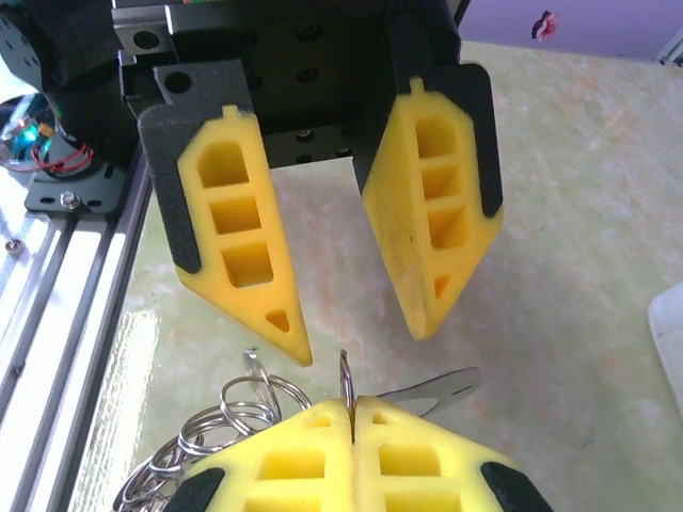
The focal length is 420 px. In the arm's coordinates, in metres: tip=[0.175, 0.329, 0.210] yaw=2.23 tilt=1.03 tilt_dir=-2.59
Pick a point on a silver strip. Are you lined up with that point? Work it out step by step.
Silver strip: pixel (53, 488)
Spot straight below the gripper: (297, 490)
Error right in the picture ≈ -0.140 m
Error up in the picture ≈ 0.002 m
Picture right, in the arm's axes = (cos(yaw), sin(yaw)) = (cos(2.23), sin(2.23)) = (-0.612, 0.790)
Picture up, in the arm's axes = (-sin(yaw), cos(yaw)) = (-0.790, -0.612)
Move = error right · picture right + error up · picture up = -0.140 · (-0.612, 0.790) + 0.002 · (-0.790, -0.612) = (0.084, -0.112) m
Target = tip + move = (0.175, 0.329) + (0.084, -0.112) = (0.259, 0.217) m
Distance to move = √(0.084² + (-0.112)²) = 0.140 m
Lined up (within 0.02 m)? 0.140 ≥ 0.02, so no
